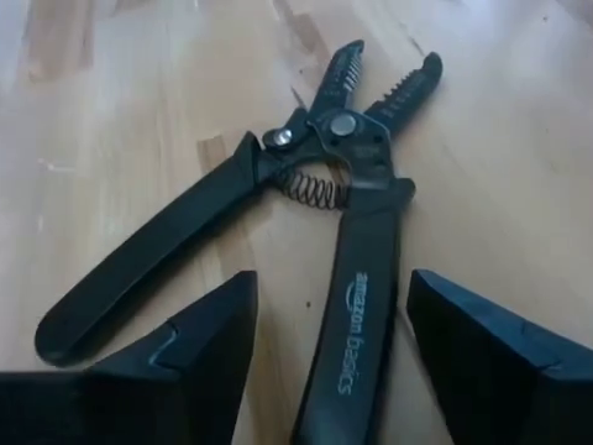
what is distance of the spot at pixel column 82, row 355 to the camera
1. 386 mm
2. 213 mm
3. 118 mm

3

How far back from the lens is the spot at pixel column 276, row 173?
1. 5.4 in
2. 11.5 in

1

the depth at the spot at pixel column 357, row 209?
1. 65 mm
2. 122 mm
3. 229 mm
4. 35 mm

2

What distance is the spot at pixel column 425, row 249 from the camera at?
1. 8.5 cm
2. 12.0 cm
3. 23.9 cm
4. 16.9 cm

2

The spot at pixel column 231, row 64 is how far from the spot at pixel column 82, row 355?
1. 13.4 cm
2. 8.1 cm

1

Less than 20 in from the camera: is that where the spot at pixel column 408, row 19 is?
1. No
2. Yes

2

